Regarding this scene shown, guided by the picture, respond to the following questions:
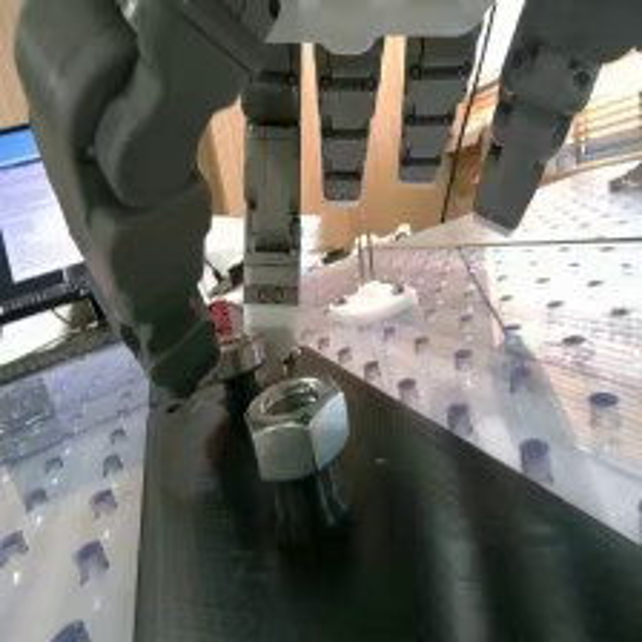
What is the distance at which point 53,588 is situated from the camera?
92 millimetres

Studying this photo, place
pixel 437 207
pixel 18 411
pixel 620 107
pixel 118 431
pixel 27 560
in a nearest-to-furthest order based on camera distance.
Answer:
pixel 27 560
pixel 118 431
pixel 18 411
pixel 620 107
pixel 437 207

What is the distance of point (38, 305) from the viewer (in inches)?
35.07

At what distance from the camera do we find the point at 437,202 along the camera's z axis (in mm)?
3262

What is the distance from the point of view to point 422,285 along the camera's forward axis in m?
0.243

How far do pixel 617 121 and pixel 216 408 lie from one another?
290.1 cm

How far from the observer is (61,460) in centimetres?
15.8

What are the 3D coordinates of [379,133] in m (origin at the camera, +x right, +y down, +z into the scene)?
(0.414, -1.065, 2.971)

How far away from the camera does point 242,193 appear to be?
2.490 meters

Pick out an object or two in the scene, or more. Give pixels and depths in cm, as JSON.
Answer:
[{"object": "dark plate", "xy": [385, 574], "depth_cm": 6.0}]

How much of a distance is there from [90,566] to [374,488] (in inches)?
2.83

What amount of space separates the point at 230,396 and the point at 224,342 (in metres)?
0.015

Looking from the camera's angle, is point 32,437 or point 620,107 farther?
point 620,107

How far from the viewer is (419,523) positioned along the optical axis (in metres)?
0.067

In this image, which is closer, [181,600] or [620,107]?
[181,600]

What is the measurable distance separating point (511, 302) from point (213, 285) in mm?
1052

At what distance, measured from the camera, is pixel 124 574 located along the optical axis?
8.9 cm

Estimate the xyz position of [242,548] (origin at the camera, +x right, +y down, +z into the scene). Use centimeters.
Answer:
(-1.5, 3.2, 7.3)
